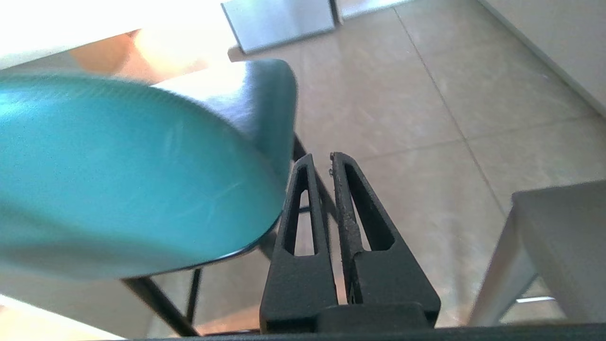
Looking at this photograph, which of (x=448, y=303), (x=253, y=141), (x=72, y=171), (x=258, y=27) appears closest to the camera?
(x=72, y=171)

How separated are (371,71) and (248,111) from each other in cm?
120.8

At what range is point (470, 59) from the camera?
4.435 ft

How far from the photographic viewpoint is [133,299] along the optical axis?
911 mm

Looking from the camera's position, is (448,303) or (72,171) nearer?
(72,171)

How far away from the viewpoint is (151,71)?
2.288 meters

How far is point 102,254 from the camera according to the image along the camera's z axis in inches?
11.77

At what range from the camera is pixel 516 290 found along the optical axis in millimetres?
398

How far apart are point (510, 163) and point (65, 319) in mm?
1305

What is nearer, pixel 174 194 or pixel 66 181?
pixel 66 181

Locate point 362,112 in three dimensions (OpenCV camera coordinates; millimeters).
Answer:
(257, -256, 1324)

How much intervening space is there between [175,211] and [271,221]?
137 mm

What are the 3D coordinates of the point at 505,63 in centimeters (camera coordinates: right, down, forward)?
(85.5, -45.7, 127.3)

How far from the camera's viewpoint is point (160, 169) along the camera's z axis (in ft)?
0.745

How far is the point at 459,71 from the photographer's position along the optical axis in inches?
52.04

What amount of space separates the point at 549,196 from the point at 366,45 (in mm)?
1566

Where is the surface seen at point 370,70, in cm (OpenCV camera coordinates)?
(33.5, -50.4, 151.6)

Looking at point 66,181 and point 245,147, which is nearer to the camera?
point 66,181

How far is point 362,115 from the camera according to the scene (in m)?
1.314

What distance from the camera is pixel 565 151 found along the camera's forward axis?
36.90 inches

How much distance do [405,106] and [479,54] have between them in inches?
18.08

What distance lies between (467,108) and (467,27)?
639 millimetres

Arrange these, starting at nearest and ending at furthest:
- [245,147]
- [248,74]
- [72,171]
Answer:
[72,171]
[245,147]
[248,74]
